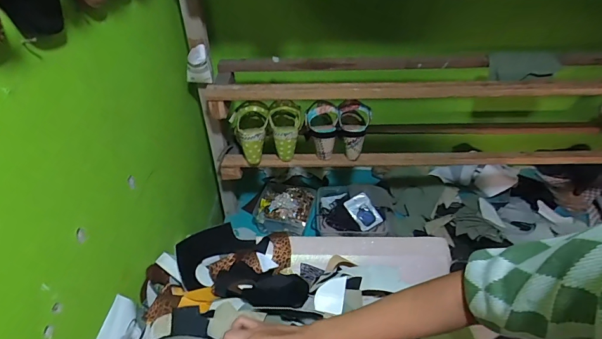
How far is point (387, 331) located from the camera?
45.9cm

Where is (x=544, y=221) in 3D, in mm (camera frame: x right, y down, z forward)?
(682, 146, 1015)

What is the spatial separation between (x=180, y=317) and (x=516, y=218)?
0.94m

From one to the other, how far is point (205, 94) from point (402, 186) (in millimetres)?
656

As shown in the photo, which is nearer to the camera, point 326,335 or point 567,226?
point 326,335

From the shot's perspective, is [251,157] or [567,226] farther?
[567,226]

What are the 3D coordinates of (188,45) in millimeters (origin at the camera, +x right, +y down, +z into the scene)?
(-251, -277, 810)

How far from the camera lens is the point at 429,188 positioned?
111.6cm

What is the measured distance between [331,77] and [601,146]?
0.91 metres

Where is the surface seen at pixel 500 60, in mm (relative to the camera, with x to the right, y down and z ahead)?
(497, -271, 904)

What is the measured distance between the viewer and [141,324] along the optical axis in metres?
0.62

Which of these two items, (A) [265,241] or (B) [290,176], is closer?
(A) [265,241]

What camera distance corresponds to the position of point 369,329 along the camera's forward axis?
1.513 feet

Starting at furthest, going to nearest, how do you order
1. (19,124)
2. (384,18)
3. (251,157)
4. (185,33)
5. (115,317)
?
(384,18) → (251,157) → (185,33) → (115,317) → (19,124)

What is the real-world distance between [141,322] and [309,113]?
1.808 feet

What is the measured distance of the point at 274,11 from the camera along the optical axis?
1.01m

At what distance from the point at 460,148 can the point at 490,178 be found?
0.15 metres

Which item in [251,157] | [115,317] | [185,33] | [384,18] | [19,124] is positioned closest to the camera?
[19,124]

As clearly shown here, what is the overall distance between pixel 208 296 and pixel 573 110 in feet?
3.70

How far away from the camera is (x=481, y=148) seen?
47.29 inches

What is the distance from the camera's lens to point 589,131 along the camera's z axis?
0.97m

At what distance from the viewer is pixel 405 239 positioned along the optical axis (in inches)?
33.23

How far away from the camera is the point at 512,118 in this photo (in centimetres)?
116.0
